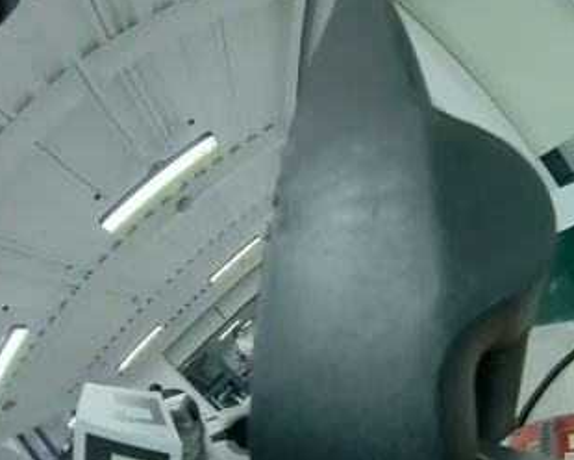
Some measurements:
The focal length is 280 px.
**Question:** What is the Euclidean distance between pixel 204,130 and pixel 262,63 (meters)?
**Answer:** 0.79 meters

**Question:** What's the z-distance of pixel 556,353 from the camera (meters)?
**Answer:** 0.73 meters

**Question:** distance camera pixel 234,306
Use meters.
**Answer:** 6.18 meters

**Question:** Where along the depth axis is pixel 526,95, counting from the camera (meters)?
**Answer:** 1.12 meters

